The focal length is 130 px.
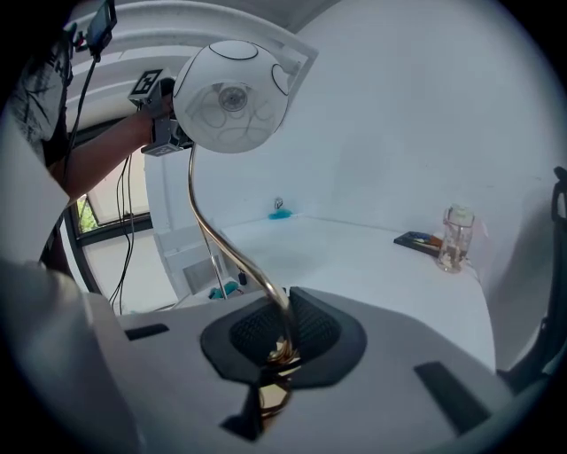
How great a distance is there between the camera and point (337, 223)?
0.742 meters

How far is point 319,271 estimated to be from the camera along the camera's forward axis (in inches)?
12.81

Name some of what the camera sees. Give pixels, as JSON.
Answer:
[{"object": "shade", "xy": [232, 98]}, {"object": "curved gold stem", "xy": [232, 252]}]

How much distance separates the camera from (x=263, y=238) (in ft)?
2.022

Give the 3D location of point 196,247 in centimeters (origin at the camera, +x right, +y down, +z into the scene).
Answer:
(-52.4, 13.3, 69.1)

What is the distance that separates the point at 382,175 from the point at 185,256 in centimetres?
111.1

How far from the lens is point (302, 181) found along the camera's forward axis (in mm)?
942

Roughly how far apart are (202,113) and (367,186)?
27.78 inches

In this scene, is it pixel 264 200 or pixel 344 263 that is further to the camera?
pixel 264 200

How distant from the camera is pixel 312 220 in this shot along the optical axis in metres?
0.871

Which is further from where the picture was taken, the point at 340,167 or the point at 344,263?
the point at 340,167

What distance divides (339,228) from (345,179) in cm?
27.8

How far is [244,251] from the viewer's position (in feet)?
1.586

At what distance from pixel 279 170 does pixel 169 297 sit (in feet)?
5.033

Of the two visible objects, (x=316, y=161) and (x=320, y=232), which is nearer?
(x=320, y=232)

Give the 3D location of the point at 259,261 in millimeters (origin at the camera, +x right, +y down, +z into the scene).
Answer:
(-83, 112, 404)

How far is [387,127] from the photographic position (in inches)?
17.41

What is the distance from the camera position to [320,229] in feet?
2.195
